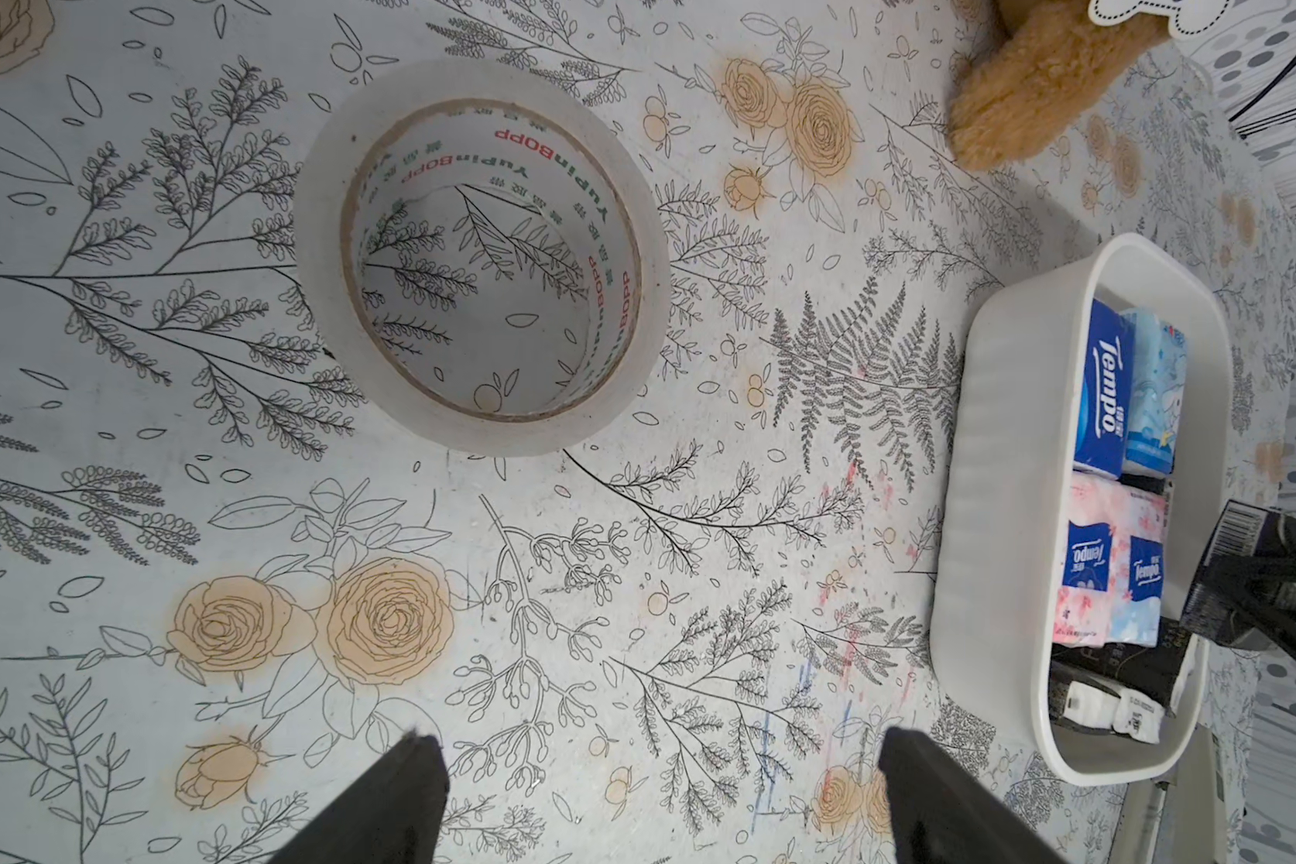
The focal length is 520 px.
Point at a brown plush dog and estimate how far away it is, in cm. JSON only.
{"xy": [1064, 57], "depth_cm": 24.9}
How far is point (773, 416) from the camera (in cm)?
23.8
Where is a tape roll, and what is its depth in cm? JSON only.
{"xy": [485, 260], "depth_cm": 18.1}
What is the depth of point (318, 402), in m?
0.160
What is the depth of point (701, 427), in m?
0.221
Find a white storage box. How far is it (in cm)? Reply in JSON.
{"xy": [1027, 337], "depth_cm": 25.4}
